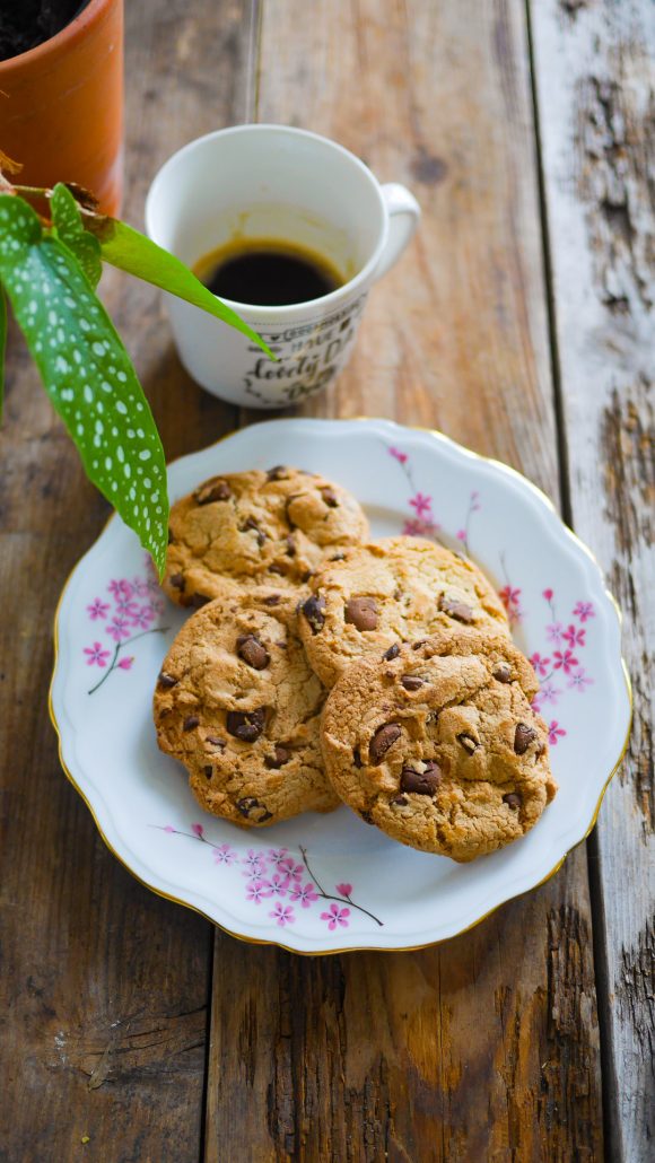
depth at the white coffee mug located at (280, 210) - 0.57 m
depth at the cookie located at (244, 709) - 0.50 m
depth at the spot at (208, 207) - 0.56 m
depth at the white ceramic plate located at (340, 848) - 0.51 m
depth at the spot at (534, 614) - 0.54 m
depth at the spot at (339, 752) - 0.49 m
